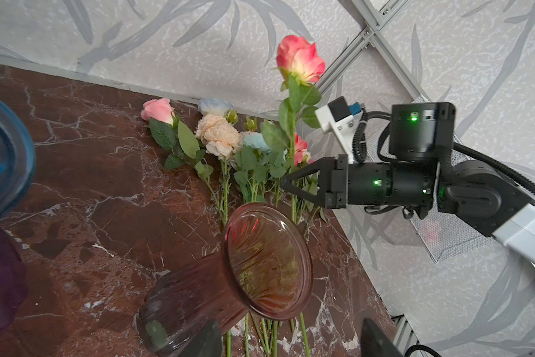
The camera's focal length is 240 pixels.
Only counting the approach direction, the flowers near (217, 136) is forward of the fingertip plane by 410 millimetres.
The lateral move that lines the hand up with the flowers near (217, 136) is 143 millimetres to the left.
